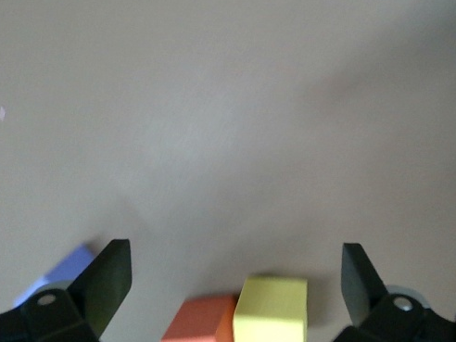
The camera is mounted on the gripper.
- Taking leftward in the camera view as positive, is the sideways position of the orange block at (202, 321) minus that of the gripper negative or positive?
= positive
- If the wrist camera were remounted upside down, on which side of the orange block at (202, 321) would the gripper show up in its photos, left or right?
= left
